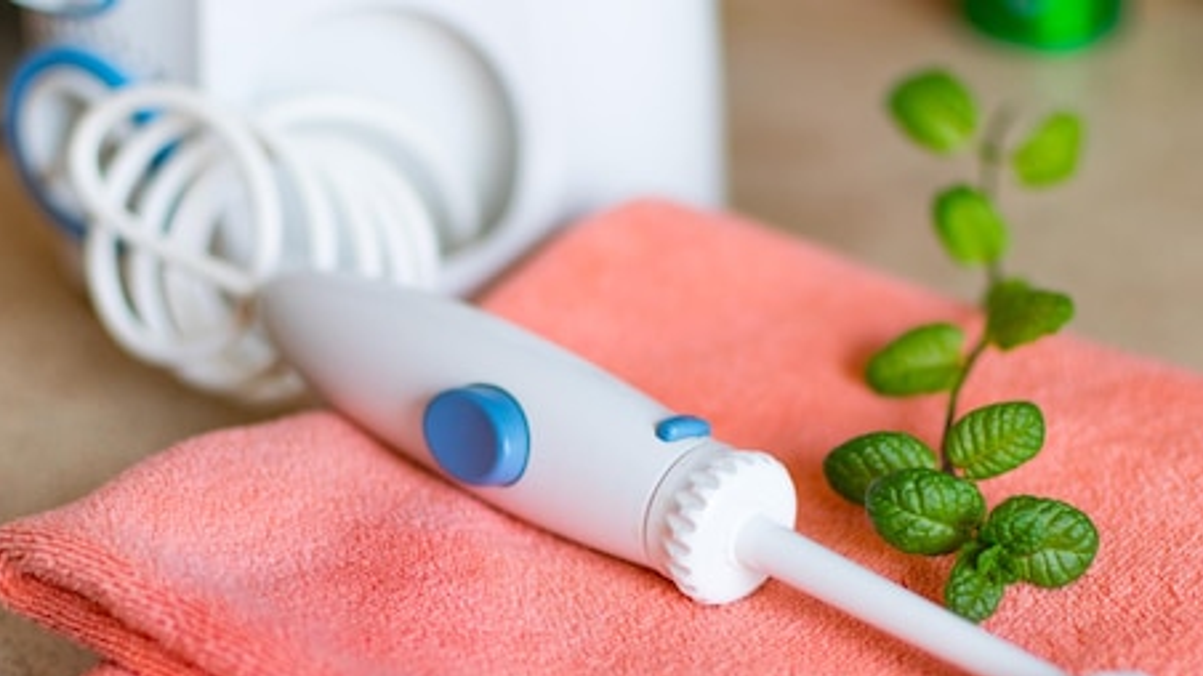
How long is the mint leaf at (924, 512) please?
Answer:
0.021 m
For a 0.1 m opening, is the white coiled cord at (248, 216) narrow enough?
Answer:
Yes
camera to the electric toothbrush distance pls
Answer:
0.529 m
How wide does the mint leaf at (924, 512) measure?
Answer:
0.015 m
